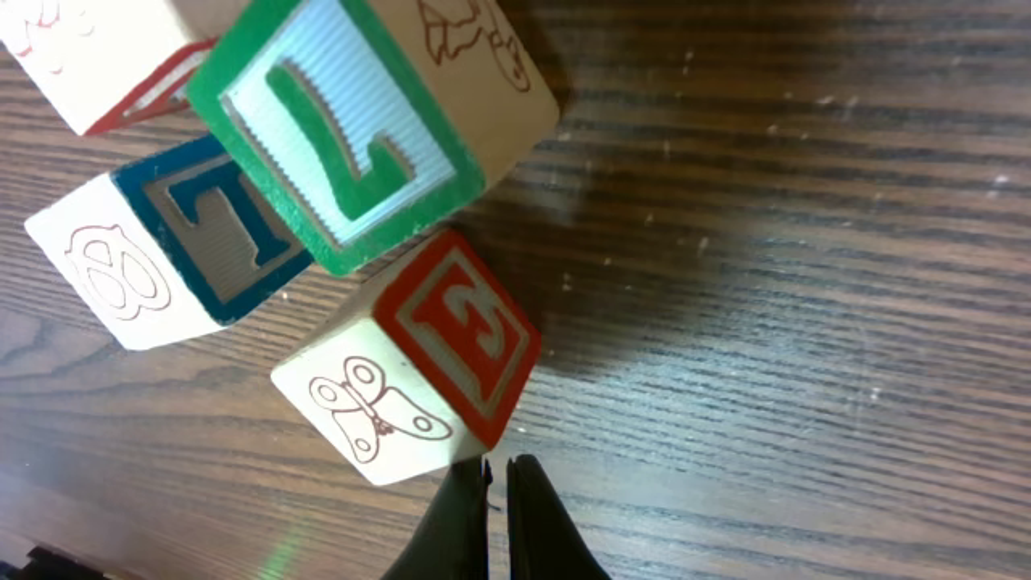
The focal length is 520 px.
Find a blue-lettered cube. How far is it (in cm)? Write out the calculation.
Position in the image: (161, 265)
Opposite edges: (112, 173), (231, 322)
Span in the image = √((231 − 112)² + (322 − 173)²) = 191 px
Physical span ≈ 2.8 cm
Distance from the camera = focal length × physical span ÷ span in the image = 520 × 2.8 ÷ 191 = 7.6 cm
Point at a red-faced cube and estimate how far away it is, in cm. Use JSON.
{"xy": [429, 379], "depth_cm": 7.7}
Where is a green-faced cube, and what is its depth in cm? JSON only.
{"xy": [348, 137], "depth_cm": 5.9}
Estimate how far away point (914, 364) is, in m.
0.082
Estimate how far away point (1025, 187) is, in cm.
6.6
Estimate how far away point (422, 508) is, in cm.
15.2
